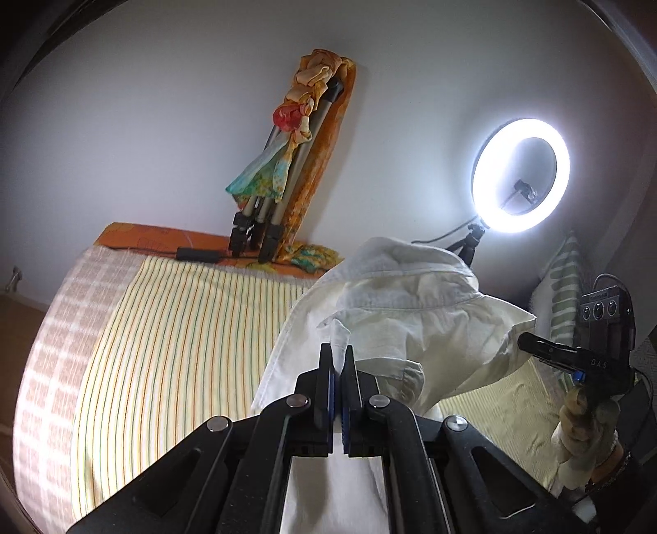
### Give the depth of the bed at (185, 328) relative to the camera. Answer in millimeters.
252

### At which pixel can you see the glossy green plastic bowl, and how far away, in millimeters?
not in view

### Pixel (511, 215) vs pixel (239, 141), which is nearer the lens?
pixel (239, 141)

